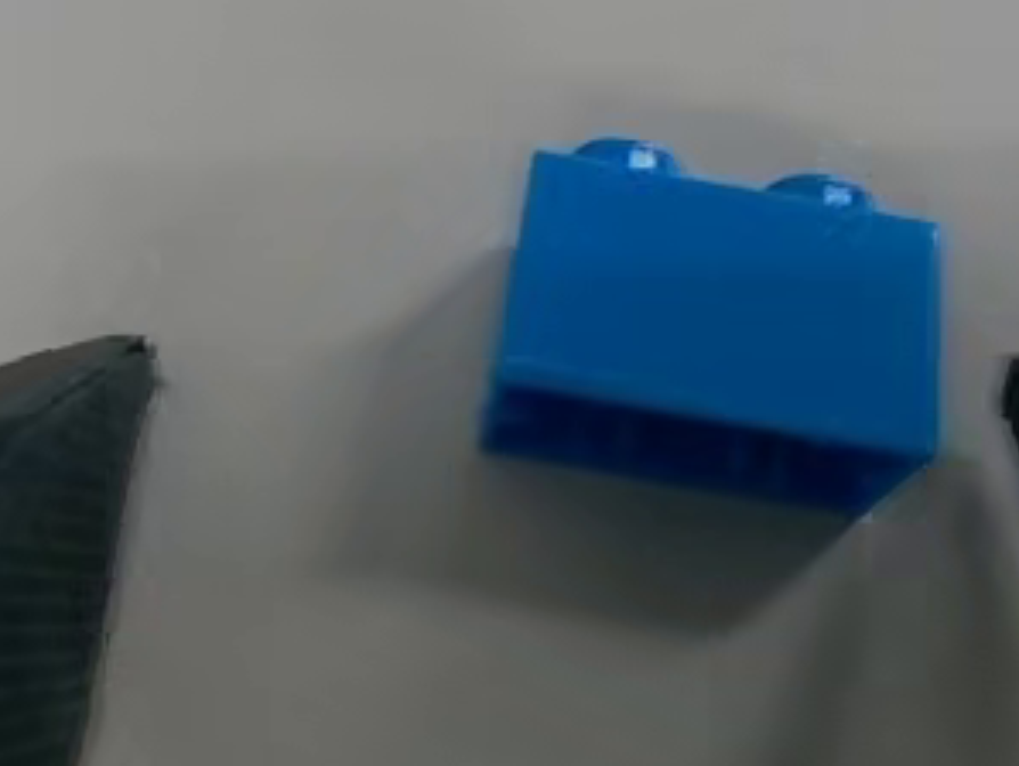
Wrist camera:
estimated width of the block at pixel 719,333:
3.0cm
